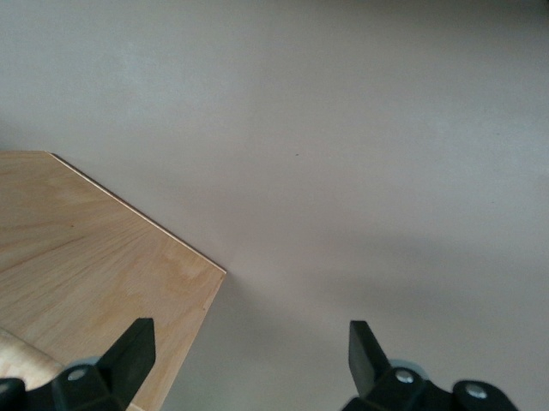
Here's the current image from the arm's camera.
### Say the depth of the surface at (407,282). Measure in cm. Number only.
57.3

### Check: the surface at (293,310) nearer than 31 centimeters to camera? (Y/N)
N.

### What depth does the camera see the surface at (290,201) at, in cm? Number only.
56.2

